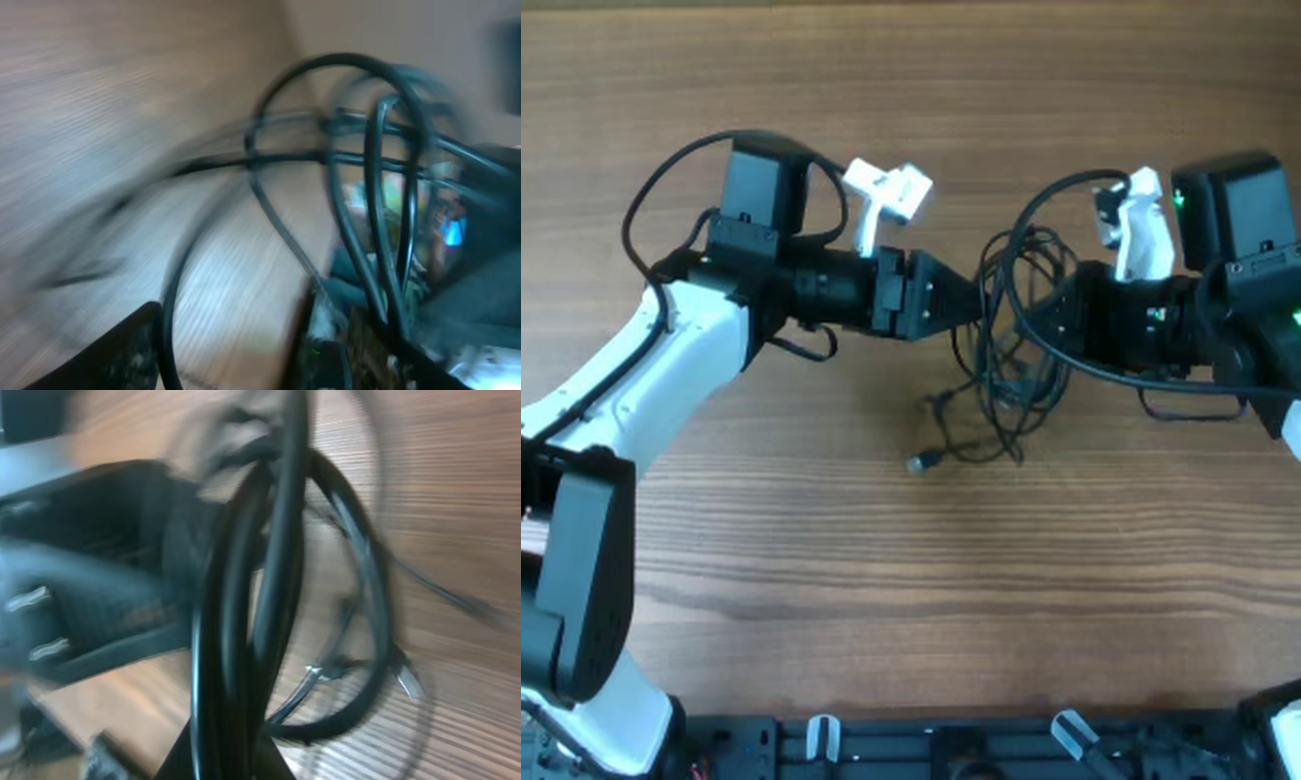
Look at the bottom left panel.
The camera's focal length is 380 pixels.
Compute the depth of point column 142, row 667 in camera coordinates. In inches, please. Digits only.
18.8

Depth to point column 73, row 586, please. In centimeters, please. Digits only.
10.8

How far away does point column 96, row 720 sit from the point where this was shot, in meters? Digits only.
0.573

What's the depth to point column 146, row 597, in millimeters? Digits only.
109

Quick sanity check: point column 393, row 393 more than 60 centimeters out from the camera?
No

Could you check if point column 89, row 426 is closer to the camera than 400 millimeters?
No

